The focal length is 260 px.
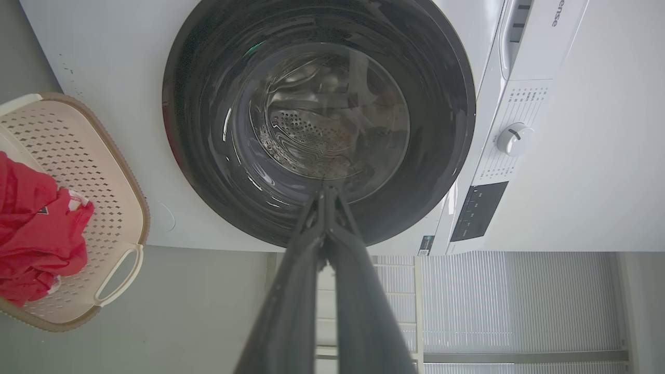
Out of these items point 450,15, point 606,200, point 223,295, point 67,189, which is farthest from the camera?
point 223,295

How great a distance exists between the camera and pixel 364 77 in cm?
42.5

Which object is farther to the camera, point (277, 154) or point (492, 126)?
point (277, 154)

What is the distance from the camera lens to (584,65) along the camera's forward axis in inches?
15.40

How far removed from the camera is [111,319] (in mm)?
567

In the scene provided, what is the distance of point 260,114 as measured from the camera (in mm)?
489

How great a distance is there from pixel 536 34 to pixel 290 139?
0.434 metres

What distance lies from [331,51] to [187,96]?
233mm

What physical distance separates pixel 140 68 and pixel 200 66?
0.120m

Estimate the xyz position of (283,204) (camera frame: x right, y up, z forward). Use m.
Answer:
(-0.095, -0.051, 0.524)

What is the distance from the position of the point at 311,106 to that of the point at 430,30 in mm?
229

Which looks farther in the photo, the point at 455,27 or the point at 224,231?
the point at 224,231

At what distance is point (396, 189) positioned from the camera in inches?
19.02

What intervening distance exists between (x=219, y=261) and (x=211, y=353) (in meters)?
0.362

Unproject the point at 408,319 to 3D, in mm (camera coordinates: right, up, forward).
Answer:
(495, -884, 1597)

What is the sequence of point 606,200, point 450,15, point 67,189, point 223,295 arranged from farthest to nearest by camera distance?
1. point 223,295
2. point 606,200
3. point 67,189
4. point 450,15

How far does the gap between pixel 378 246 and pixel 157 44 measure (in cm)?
56.1

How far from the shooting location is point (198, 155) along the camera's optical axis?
0.443 metres

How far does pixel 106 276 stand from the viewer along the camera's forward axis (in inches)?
16.44

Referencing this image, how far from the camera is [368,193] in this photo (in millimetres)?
515

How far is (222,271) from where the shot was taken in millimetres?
1129

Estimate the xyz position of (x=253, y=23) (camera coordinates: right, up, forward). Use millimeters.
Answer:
(-102, 211, 339)

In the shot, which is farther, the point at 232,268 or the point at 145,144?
the point at 232,268
